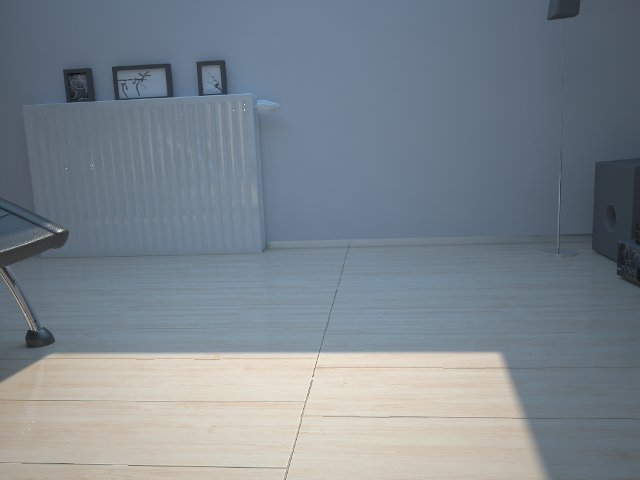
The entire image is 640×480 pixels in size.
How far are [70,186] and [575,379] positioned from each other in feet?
8.50

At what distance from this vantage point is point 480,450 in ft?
3.28

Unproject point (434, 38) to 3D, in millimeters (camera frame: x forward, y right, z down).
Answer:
(2785, 557, -980)

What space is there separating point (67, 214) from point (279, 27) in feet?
4.79

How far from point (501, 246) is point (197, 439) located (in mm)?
2136

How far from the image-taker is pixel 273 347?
156cm

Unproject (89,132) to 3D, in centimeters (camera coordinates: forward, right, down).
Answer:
(291, -117, -55)

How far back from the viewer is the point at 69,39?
9.71 ft

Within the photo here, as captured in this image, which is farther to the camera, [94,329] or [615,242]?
[615,242]

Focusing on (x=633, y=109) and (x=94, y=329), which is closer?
(x=94, y=329)

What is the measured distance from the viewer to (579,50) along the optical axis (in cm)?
273

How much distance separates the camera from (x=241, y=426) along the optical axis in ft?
3.68

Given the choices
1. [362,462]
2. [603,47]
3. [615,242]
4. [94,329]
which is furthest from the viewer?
[603,47]

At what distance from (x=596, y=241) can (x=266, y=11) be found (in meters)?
1.92

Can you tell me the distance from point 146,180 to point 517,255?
1.86 meters

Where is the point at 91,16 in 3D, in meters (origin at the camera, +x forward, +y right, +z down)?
(2.93, -1.17, -1.15)

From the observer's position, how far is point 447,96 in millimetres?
2825

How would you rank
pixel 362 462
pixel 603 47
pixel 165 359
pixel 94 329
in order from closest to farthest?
pixel 362 462, pixel 165 359, pixel 94 329, pixel 603 47

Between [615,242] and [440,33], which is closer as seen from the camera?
[615,242]

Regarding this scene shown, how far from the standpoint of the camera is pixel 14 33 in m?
2.98

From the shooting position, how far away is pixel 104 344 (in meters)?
1.63

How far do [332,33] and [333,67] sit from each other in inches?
6.4

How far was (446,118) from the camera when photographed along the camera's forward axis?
9.33ft
